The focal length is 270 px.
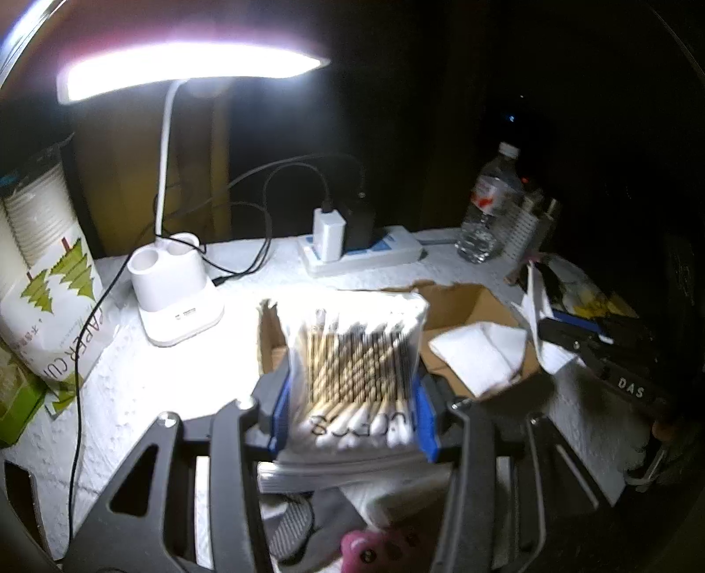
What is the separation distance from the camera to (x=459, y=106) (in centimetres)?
71.9

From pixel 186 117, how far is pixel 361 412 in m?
0.453

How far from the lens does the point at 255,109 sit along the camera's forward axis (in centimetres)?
38.3

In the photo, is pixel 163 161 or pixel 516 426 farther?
pixel 163 161

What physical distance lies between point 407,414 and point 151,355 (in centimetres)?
27.0

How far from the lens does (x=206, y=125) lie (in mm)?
333

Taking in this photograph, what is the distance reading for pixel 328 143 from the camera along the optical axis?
0.523 metres

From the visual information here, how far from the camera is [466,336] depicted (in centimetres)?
27.5

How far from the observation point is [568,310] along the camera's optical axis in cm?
39.0

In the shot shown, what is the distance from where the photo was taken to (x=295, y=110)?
433mm

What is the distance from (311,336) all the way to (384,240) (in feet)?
1.103

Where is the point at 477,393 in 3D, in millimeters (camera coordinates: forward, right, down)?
(223, 122, 105)

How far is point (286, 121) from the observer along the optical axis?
1.433ft

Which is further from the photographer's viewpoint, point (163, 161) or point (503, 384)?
point (503, 384)

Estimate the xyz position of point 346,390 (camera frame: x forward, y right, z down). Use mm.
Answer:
(95, -1, 40)

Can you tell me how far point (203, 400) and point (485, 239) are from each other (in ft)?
1.564

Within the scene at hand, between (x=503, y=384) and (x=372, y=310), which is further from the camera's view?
(x=503, y=384)
